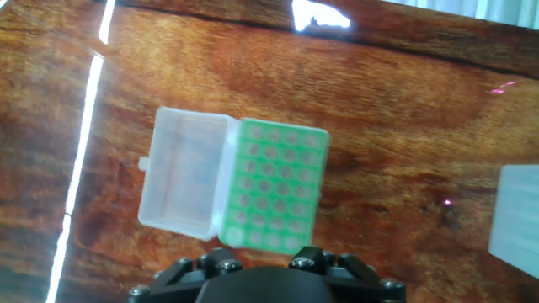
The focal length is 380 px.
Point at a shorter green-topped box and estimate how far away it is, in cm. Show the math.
Position in the image: (234, 171)
Edges: (221, 239), (239, 120)
Size in pixels = sqrt((239 - 221)^2 + (239 - 120)^2) = 120 px
Actual size: about 11.5 cm
Depth = focal length * actual size / size in pixels = 380 * 11.5 / 120 = 36.4 cm
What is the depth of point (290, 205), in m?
0.363
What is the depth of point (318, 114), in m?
0.498
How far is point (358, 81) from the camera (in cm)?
49.9
